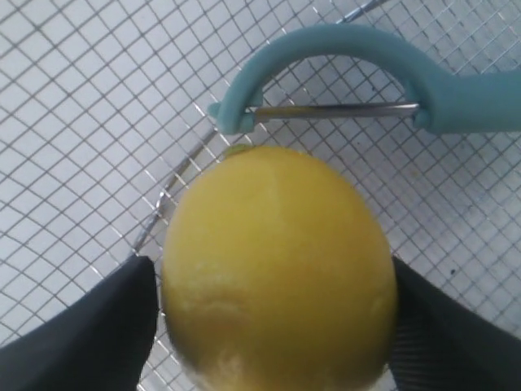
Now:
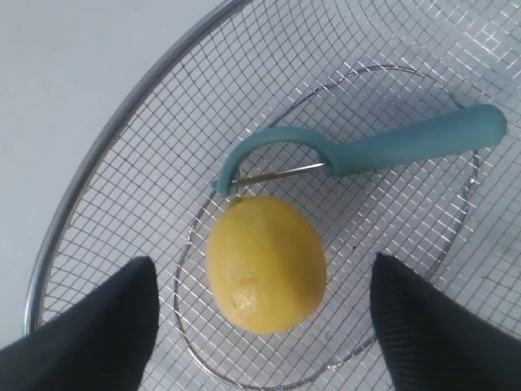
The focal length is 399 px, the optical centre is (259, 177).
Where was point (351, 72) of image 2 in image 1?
out of view
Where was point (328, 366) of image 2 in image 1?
out of view
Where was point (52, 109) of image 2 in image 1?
out of view
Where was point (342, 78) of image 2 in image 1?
out of view
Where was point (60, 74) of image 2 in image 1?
out of view
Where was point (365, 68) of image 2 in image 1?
out of view
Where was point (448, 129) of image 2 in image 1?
out of view
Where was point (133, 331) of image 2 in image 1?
on the gripper
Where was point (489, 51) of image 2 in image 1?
out of view
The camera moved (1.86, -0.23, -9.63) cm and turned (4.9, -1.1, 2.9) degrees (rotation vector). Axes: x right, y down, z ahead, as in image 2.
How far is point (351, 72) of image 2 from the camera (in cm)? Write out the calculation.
Same point in image 1: out of view, so can't triangulate
Estimated depth ~ 24.0 cm
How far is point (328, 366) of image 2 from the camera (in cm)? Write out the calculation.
Same point in image 1: out of view, so can't triangulate
Estimated depth ~ 22.6 cm
